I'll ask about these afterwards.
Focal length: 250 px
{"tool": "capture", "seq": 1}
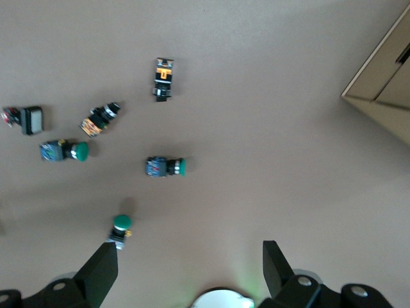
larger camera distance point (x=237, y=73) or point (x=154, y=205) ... point (x=154, y=205)
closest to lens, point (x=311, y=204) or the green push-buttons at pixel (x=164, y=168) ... green push-buttons at pixel (x=164, y=168)
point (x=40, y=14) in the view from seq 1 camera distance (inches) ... 16.2
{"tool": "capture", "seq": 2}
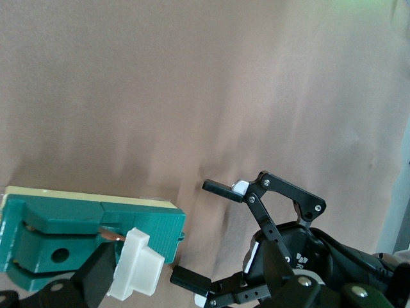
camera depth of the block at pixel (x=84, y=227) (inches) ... 5.6
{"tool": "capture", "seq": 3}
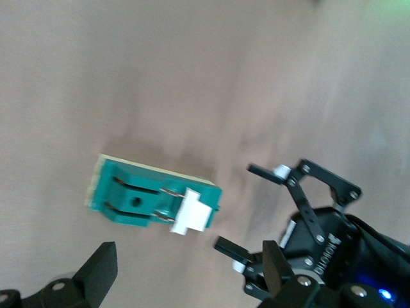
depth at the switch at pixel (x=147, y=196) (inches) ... 7.9
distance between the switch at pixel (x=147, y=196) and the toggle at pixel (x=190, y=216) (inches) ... 2.3
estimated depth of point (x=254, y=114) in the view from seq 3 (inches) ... 11.4
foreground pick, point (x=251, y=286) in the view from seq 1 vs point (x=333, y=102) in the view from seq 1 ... point (x=333, y=102) in the view from seq 1
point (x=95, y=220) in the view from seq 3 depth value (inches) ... 9.0
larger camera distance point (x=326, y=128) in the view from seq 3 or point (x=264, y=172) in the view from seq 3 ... point (x=326, y=128) in the view from seq 3
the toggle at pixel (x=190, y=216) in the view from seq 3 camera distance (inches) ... 9.5
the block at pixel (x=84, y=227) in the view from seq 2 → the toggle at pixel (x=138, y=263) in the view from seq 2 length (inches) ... 1.5
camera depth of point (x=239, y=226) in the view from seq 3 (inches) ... 12.5
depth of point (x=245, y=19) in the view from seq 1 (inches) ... 17.3
